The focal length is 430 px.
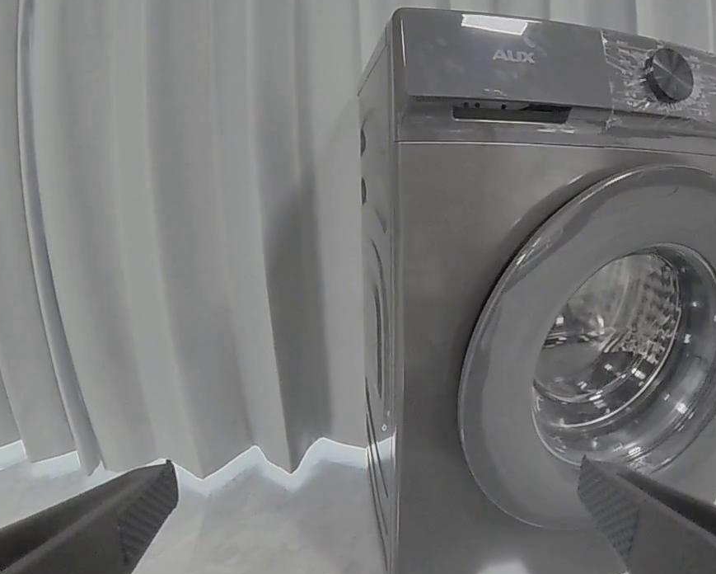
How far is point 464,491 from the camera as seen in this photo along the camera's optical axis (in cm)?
49.2

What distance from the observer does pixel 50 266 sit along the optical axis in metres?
0.75

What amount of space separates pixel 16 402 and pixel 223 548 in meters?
0.59

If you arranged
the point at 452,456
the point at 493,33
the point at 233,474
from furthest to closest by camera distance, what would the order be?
the point at 233,474
the point at 452,456
the point at 493,33

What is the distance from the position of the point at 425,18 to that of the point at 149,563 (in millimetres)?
967

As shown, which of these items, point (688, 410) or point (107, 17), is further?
point (107, 17)

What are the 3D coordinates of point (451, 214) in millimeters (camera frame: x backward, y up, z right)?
(-390, 67, 88)

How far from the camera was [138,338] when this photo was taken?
841mm

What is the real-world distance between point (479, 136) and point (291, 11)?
57.9 centimetres

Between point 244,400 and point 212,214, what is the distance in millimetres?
421

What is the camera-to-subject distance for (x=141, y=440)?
91.8 centimetres

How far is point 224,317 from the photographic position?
85.6cm

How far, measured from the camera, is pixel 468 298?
41.9 centimetres

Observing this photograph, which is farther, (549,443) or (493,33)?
(549,443)

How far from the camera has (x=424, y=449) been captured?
0.47m

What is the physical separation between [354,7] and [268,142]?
0.31 meters

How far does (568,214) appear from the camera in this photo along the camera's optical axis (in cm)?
39.9

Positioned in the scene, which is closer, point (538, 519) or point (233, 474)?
point (538, 519)

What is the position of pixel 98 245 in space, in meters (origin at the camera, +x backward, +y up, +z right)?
(-0.776, 0.076, -0.520)

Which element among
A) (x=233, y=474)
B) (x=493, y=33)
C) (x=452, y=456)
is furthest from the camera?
(x=233, y=474)

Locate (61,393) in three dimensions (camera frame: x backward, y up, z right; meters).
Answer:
(-0.812, -0.241, -0.643)

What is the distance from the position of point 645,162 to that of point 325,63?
23.60 inches

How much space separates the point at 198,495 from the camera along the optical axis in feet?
2.91
